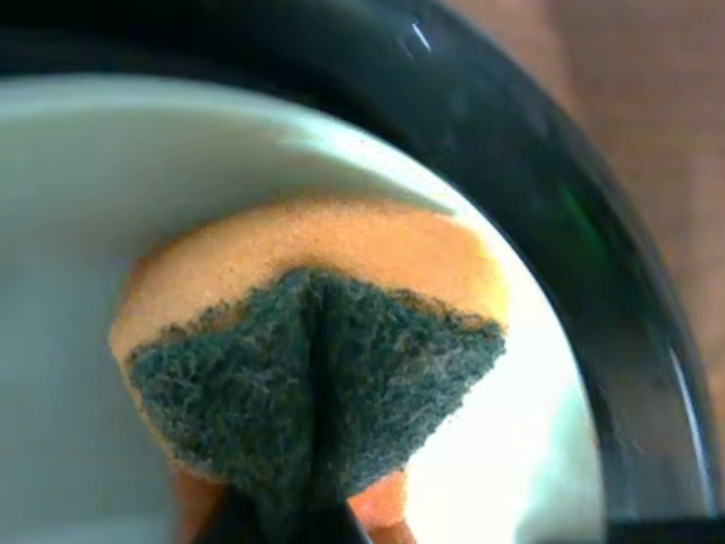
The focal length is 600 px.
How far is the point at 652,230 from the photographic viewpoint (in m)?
0.19

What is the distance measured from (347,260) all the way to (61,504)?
0.200 feet

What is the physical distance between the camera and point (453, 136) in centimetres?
13.6

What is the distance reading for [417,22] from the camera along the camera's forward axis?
0.396 ft

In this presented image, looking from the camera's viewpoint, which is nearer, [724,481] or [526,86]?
[526,86]

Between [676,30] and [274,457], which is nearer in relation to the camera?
[274,457]

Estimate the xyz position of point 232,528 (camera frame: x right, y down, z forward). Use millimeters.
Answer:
(-16, 32, 70)

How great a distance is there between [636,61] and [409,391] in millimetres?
134

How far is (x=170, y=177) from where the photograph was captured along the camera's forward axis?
0.09 m

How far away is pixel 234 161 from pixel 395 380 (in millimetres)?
45

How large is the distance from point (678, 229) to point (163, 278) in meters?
0.17

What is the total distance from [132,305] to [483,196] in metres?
0.09

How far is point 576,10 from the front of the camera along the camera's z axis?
6.20 inches

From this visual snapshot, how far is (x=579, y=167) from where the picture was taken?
6.47 inches

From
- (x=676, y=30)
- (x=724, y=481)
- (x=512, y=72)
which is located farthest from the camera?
(x=724, y=481)

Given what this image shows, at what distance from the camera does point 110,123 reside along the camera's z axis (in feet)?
0.28

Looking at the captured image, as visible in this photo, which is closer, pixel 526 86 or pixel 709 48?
pixel 526 86

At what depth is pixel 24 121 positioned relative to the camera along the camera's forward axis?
77 millimetres

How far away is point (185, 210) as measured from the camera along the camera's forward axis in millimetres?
95

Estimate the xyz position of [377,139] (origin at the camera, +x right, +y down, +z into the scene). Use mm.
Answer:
(2, -27, 123)

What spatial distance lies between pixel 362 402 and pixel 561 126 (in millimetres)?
101

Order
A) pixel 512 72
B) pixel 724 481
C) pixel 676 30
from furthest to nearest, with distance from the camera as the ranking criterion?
pixel 724 481 > pixel 676 30 > pixel 512 72

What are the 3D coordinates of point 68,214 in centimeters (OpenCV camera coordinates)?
(-4.4, -0.9, 8.3)
